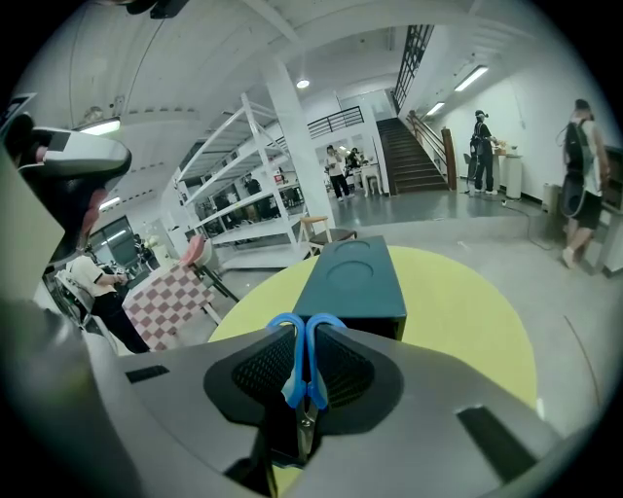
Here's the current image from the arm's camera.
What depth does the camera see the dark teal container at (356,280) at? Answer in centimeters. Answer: 22.3 cm.
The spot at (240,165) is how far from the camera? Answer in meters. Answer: 1.437 m.
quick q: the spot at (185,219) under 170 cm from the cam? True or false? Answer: False.
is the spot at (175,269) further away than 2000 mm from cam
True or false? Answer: False.
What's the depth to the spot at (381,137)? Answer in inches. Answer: 93.4 in.
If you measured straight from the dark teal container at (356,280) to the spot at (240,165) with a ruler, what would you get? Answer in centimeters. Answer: 180.1 cm.
